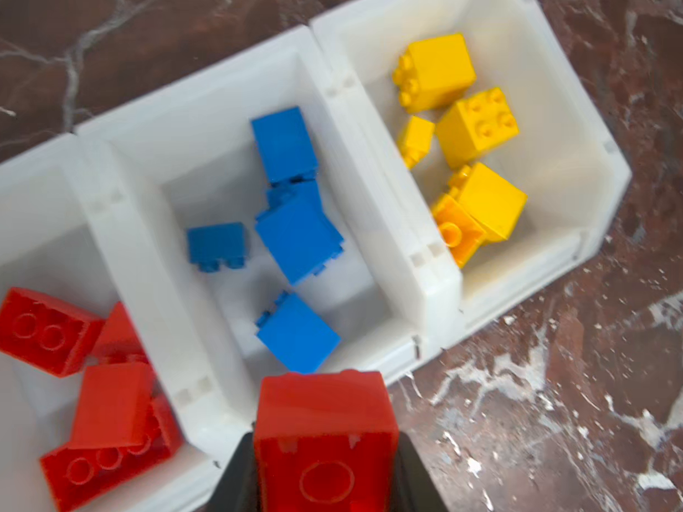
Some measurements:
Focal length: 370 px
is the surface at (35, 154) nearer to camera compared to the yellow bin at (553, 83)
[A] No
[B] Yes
B

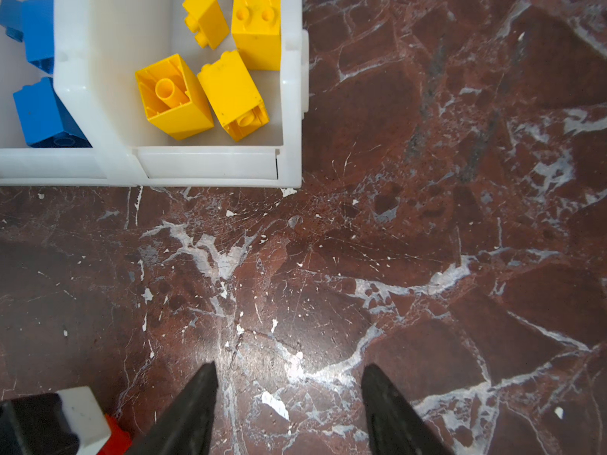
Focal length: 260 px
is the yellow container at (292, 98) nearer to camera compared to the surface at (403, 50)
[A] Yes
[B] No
A

